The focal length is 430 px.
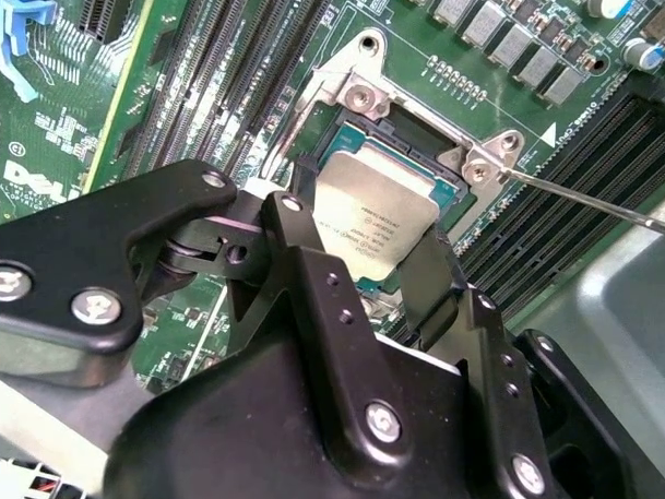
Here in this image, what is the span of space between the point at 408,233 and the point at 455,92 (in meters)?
0.048

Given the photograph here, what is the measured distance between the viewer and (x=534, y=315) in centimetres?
18.2

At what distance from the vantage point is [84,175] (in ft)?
0.477

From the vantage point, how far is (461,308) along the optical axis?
117 millimetres

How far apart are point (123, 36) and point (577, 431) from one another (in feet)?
0.516

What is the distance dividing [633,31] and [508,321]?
113mm

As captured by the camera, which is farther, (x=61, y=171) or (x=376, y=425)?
(x=61, y=171)

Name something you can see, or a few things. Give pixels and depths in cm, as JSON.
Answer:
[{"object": "cpu", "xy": [373, 209], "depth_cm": 14.4}]

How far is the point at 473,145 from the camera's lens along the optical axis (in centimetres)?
13.7

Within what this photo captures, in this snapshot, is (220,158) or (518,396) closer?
(518,396)

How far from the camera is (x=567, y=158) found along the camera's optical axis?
140 mm

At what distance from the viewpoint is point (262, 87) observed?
13.0cm

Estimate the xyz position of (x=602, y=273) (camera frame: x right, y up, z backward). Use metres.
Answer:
(0.105, -0.009, -0.167)

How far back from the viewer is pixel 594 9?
116 mm

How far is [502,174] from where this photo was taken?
0.144m

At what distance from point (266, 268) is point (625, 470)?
0.290 feet

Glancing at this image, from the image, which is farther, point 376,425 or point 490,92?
point 490,92

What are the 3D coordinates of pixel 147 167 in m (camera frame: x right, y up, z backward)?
(-0.061, 0.027, -0.142)
